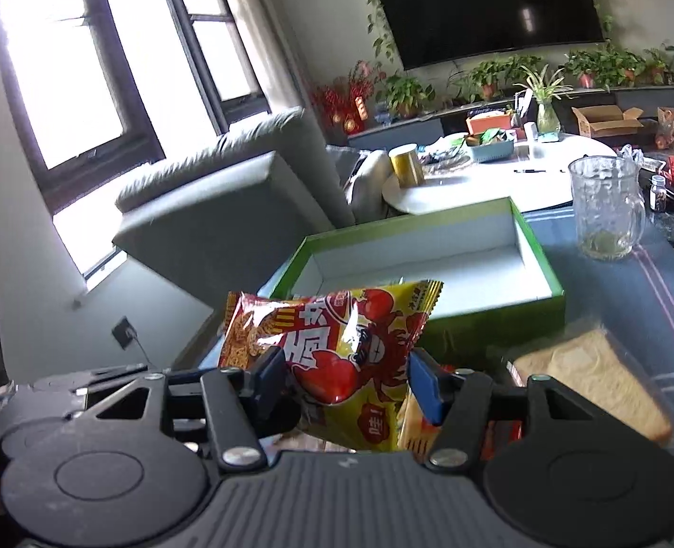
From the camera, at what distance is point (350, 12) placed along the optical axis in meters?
2.026

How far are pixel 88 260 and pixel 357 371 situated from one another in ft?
4.287

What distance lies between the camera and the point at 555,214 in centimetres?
42.3

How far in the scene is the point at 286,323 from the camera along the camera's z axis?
15.2cm

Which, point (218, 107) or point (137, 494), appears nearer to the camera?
point (137, 494)

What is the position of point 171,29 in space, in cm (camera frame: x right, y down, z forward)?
(-96.2, -139.8, 150.6)

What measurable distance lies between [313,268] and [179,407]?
1.288ft

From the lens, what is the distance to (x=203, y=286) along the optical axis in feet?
3.119

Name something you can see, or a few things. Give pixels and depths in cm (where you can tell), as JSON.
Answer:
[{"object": "box", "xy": [551, 282], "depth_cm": 23.7}, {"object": "grey armchair", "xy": [228, 211], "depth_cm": 66.4}, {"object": "glass mug", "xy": [608, 206]}, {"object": "wrapped bread slice", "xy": [594, 377], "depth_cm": 16.4}]

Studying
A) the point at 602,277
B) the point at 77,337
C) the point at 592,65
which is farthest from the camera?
the point at 592,65

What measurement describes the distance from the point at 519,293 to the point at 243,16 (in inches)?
97.69

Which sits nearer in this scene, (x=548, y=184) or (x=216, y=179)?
(x=216, y=179)

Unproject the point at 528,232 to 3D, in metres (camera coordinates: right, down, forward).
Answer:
(0.184, -0.040, 0.302)

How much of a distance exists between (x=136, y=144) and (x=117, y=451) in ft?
5.182

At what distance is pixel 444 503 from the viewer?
0.045m

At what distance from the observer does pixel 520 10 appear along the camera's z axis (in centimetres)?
166.4

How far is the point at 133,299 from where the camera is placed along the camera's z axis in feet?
3.732

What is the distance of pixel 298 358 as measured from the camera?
0.137 metres
